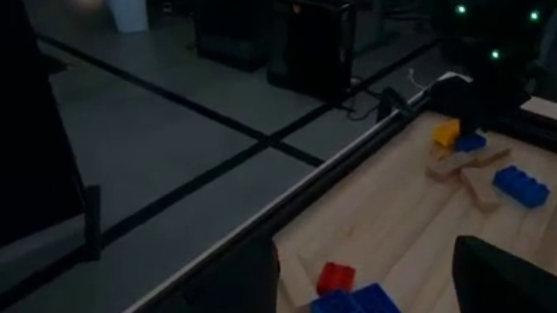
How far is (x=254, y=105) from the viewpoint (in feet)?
8.553

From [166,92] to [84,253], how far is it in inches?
51.02

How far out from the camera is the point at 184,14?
12.425 ft

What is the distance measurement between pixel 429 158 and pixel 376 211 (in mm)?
154

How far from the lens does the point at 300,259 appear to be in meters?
0.479

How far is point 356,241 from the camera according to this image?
500 millimetres

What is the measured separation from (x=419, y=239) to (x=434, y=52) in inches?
118.63

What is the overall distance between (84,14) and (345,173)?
3.835 metres

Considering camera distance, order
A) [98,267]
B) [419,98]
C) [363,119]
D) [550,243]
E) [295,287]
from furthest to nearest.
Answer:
[363,119] > [98,267] > [419,98] > [550,243] > [295,287]

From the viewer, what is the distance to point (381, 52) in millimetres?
3218

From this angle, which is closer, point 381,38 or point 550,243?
point 550,243

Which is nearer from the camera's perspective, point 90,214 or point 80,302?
point 80,302

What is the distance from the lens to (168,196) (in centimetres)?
193.5

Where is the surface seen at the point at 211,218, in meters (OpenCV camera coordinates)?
(-0.259, 0.247, 1.816)

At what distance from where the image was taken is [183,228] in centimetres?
177.5

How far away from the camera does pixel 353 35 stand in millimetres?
2526

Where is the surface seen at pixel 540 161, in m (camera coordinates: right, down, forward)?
(0.390, 0.006, 0.631)

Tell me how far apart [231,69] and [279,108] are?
62.5cm

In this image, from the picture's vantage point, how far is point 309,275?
0.457 meters

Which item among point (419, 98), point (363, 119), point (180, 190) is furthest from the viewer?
point (363, 119)

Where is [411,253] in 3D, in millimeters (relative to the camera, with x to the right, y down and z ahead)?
(146, 107, 481)

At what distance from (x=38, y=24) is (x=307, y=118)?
2405 millimetres
